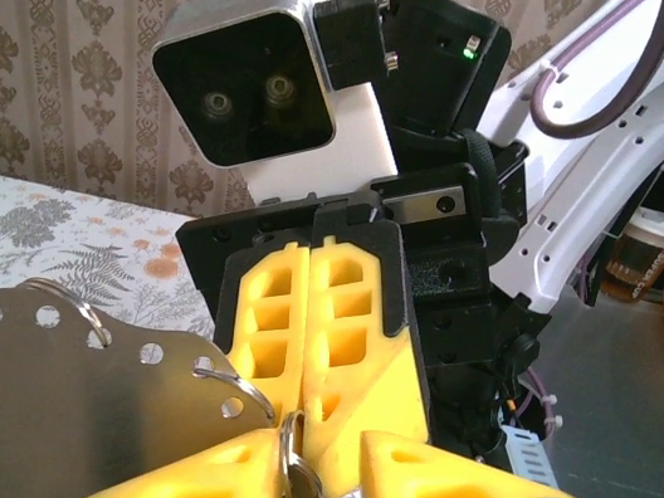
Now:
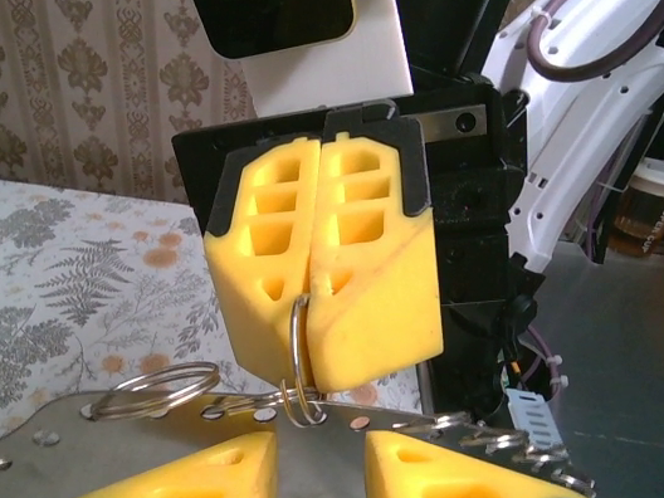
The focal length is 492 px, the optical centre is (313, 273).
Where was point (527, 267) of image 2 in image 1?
[531, 308]
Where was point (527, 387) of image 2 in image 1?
[522, 425]
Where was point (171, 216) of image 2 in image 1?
[173, 227]
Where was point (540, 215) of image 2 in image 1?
[547, 258]
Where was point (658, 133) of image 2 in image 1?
[654, 185]
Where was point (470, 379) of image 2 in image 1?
[469, 413]
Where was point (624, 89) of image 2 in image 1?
[639, 140]
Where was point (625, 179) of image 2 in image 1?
[621, 226]
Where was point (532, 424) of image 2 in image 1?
[527, 463]
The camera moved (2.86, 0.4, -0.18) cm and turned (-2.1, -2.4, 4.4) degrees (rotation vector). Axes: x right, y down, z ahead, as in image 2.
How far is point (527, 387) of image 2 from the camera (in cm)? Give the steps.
In image 1: (522, 425)
Lens distortion: small
With the camera's turn undone = (522, 425) rotated by (2.1, 2.4, -4.4) degrees = (555, 391)
Disparity in x = 555 - 527 = 28 px
Pixels from centre = 555 - 313 = 242 px
Depth = (focal length * move right - pixels from centre * move ahead) / disparity = (492 * 2.86 - 242 * (-0.18)) / 28 = (1407.12 - (-43.56)) / 28 = 1450.68 / 28 = 51.8 cm
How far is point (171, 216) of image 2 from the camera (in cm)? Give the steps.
In image 1: (173, 227)
Lens distortion: small
With the camera's turn undone = (173, 227) rotated by (2.1, 2.4, -4.4) degrees = (191, 219)
Disparity in x = 191 - 171 = 20 px
Pixels from centre = 191 - 313 = -122 px
Depth = (focal length * move right - pixels from centre * move ahead) / disparity = (492 * 2.86 - (-122) * (-0.18)) / 20 = (1407.12 - 21.96) / 20 = 1385.16 / 20 = 69.3 cm
